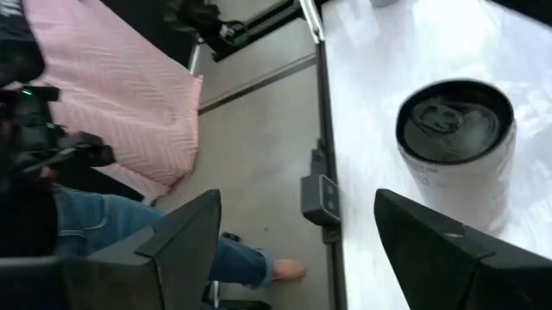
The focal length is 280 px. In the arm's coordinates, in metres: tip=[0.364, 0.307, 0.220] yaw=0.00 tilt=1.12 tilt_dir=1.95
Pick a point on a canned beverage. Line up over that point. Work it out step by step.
Canned beverage: pixel (454, 133)
Spot straight below the gripper: (431, 291)
Gap right in the picture ≈ 0.060 m
Gap up in the picture ≈ 0.048 m
Picture right, in the arm's axes = (cos(yaw), sin(yaw)) = (cos(0.00), sin(0.00)) = (1.000, 0.000)
Picture up, in the arm's axes = (-sin(yaw), cos(yaw)) = (0.000, 1.000)
Move = gap right * picture right + gap up * picture up = 0.060 * (1.000, 0.000) + 0.048 * (0.000, 1.000) = (0.060, 0.048) m
Target = tip + move = (0.364, 0.307) + (0.060, 0.048) = (0.424, 0.355) m
Length of the move = sqrt(0.060^2 + 0.048^2) = 0.077 m
Lined up before moving (within 0.02 m)? 0.077 >= 0.02, so no
